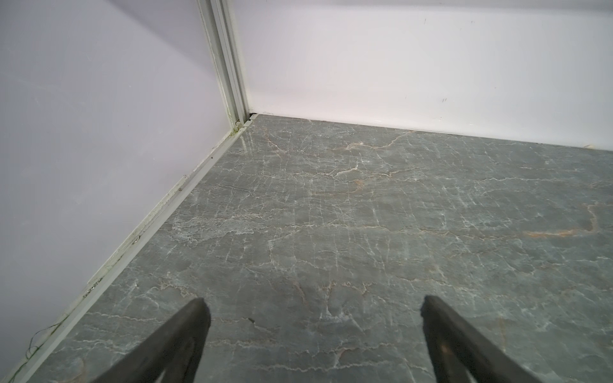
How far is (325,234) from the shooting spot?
0.240m

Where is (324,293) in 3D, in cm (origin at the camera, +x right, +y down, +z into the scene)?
(1.2, 8.9, 19.6)

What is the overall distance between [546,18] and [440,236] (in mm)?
327

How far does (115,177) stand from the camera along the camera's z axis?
244mm

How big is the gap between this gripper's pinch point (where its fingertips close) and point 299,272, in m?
0.119

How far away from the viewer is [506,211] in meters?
0.256

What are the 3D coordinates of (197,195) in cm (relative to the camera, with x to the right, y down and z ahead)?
(-15.2, 0.8, 28.9)

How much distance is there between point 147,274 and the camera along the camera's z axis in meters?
0.213

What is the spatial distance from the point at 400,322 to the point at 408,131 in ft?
0.996

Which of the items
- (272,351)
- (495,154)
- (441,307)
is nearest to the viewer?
(441,307)

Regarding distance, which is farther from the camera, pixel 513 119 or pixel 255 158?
pixel 513 119

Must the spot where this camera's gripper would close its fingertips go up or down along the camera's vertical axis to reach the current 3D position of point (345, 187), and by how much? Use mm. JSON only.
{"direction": "up", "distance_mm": 52}

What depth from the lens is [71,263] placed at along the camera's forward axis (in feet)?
0.701

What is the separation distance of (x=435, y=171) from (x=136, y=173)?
39.8cm

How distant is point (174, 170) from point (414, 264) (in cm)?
33.8

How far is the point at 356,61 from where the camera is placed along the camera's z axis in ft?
1.231

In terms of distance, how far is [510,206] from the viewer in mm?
262

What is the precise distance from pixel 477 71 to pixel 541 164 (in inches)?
6.37

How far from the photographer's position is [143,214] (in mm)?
282

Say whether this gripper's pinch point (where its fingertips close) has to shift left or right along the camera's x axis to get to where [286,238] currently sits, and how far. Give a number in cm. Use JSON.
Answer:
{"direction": "left", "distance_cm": 2.6}

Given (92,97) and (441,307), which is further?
(92,97)

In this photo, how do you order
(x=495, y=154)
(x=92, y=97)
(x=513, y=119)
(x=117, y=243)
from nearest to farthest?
(x=92, y=97) → (x=117, y=243) → (x=495, y=154) → (x=513, y=119)

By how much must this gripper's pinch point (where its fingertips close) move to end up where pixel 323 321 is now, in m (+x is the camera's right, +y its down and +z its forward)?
(0.012, 0.053, 0.086)

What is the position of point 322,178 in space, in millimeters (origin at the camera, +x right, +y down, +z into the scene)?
(17, -14, 305)

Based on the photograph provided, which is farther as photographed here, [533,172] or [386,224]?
[533,172]

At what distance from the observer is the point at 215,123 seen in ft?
1.310

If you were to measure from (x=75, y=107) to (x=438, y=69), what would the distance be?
0.473 m
